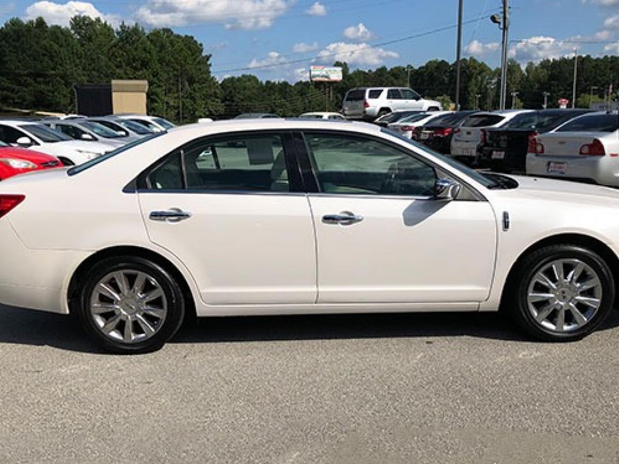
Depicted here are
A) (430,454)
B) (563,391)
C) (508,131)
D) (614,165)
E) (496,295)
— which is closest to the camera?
(430,454)

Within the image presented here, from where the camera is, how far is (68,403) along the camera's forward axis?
3.94 meters

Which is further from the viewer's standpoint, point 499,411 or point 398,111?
point 398,111

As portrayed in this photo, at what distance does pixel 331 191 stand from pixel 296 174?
28 cm

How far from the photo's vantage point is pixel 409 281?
4.66 meters

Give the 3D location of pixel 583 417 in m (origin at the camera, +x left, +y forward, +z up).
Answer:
(-1.53, 3.64, -1.04)

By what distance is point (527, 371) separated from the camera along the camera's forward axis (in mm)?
4293

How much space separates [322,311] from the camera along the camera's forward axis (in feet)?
15.5

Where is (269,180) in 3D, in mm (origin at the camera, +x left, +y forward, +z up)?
(282, 4708, 366)

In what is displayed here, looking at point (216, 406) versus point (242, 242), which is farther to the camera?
point (242, 242)

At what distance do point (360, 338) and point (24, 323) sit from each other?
278 centimetres

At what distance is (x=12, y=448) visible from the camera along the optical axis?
3.41m

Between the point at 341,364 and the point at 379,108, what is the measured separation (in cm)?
3078

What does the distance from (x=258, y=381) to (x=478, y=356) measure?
5.08 feet

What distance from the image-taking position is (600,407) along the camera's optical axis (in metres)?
3.76

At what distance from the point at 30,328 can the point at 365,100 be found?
30.3 m

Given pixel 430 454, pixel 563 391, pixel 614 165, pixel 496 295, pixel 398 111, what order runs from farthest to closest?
1. pixel 398 111
2. pixel 614 165
3. pixel 496 295
4. pixel 563 391
5. pixel 430 454

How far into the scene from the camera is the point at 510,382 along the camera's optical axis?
13.6ft

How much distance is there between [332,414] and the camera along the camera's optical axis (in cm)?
373

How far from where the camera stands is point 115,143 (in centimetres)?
1654

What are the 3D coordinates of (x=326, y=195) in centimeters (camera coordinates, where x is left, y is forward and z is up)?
(-12, 463, 25)

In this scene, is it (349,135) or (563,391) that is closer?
(563,391)

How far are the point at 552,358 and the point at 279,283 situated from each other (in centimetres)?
196
